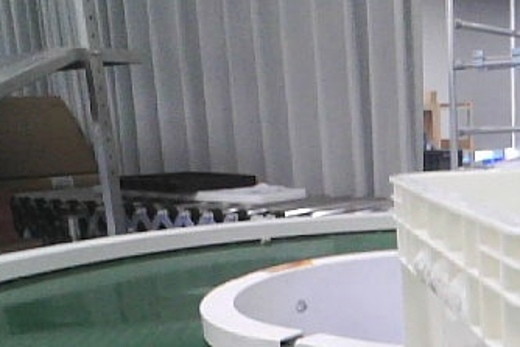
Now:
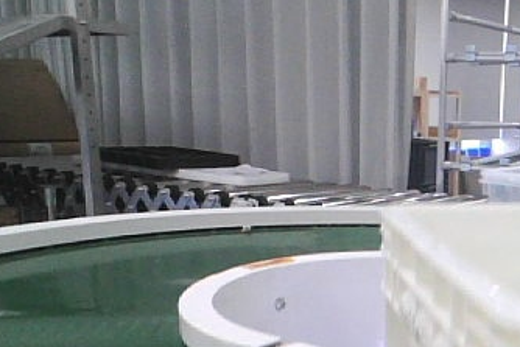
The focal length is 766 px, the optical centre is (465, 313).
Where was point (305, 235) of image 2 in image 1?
[324, 243]
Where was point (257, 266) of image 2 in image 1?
[277, 270]
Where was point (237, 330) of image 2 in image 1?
[259, 327]
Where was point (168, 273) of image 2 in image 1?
[191, 284]
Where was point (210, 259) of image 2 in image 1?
[231, 269]
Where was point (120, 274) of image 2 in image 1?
[143, 287]
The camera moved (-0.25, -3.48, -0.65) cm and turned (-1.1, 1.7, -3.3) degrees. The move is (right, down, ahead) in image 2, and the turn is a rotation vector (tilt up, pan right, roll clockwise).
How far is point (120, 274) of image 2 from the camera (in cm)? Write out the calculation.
In image 1: (143, 287)
Lens distortion: small
Corrected for the turn = (143, 287) rotated by (1.1, -1.7, 3.3) degrees = (118, 252)
Shift in y = 252 - 274 = -22 px
Pixels from centre = 252 - 313 = -61 px
Depth = (focal length · move down - pixels from centre · move ahead) / shift = (766 · (-3.48) - (-61) · (-0.65)) / (-22) = (-2665.68 - 39.65) / (-22) = -2705.33 / (-22) = 123.0 cm
